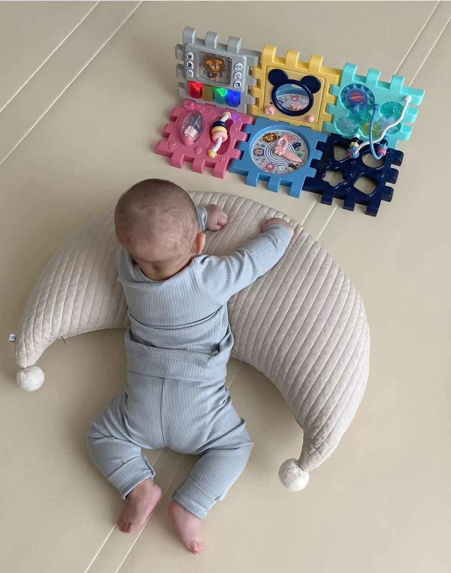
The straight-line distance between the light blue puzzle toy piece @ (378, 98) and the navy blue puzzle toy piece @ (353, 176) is 0.14 m.
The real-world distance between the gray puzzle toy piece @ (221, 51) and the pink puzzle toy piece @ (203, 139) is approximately 0.17 m.
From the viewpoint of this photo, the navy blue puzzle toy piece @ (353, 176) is 1.73 m away.
